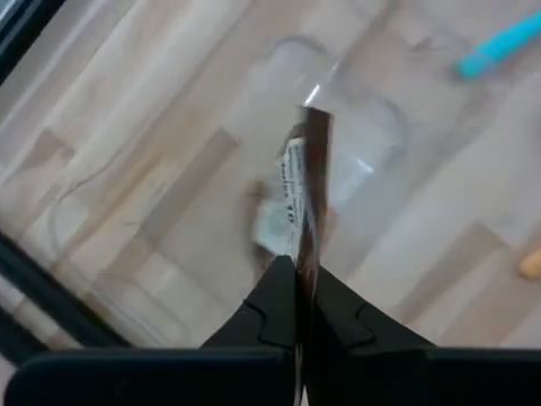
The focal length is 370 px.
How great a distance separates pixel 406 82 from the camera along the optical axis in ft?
1.040

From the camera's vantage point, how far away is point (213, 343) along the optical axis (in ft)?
0.196

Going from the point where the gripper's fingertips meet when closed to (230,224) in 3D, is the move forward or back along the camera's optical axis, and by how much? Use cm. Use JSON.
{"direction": "forward", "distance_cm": 21.2}

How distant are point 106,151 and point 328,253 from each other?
21.9cm

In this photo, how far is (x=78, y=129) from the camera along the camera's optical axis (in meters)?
0.327

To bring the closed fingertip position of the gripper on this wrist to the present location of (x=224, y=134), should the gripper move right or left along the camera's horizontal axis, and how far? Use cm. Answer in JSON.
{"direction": "left", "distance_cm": 4.7}

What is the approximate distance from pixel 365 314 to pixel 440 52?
0.315 meters

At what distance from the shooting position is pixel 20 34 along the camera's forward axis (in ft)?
1.047

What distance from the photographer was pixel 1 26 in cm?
31.5

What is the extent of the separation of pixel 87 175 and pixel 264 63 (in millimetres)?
188

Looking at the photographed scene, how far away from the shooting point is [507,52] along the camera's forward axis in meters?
0.308

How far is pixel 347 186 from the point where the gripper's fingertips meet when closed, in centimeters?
22.0

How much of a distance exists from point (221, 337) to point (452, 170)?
1.007ft

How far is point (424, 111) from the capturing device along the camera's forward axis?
1.038ft

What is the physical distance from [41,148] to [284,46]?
0.240 m

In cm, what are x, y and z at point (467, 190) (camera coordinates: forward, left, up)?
(31.5, -16.8, 1.1)

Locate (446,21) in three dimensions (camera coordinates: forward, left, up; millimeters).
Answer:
(316, -151, 155)

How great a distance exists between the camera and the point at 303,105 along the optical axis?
0.320m

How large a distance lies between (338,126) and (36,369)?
0.307 m

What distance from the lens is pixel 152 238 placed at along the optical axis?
325 mm

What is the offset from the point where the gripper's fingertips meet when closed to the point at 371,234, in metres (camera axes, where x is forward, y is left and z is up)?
(0.208, -0.080, -0.007)

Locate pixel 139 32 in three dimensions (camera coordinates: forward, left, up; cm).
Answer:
(32.5, 11.9, 15.4)
